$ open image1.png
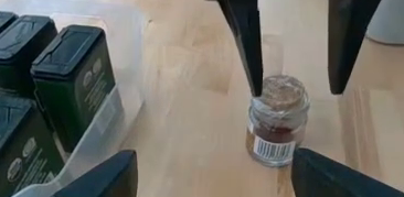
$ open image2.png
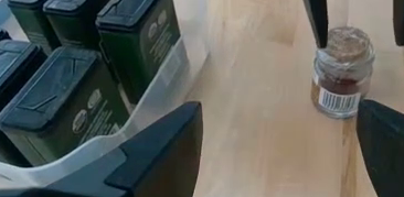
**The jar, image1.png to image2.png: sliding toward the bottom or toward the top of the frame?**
toward the top

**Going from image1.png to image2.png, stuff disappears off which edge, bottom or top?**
top

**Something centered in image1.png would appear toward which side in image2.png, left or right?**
right

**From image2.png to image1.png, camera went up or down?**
up

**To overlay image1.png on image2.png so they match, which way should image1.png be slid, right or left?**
right

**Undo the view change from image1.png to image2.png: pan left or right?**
right

